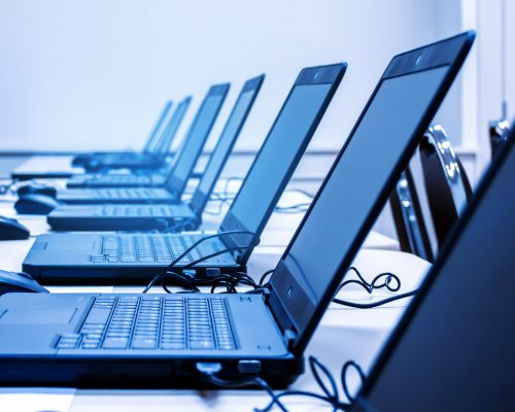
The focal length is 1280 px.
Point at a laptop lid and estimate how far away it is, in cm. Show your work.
Position in the image: (362, 183)
Endpoints: (281, 325), (470, 32)
Size in pixels = sqrt((470 - 281)**2 + (325 - 32)**2) = 349 px
Actual size ~ 23.7 cm
Depth = focal length * actual size / size in pixels = 1280 * 23.7 / 349 = 86.9 cm
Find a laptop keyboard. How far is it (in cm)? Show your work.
Position in the image: (153, 323)
Endpoints: (61, 336), (228, 321)
Size in pixels = sqrt((228 - 61)**2 + (336 - 321)**2) = 168 px
Actual size ~ 11.6 cm
Depth = focal length * actual size / size in pixels = 1280 * 11.6 / 168 = 88.4 cm
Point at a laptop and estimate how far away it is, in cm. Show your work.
Position in the image: (240, 212)
Endpoints: (42, 280), (345, 67)
Size in pixels = sqrt((345 - 42)**2 + (280 - 67)**2) = 370 px
Actual size ~ 33.6 cm
Depth = focal length * actual size / size in pixels = 1280 * 33.6 / 370 = 116.2 cm
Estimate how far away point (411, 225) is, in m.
1.547
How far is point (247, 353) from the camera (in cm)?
82.8
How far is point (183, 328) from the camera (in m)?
0.883
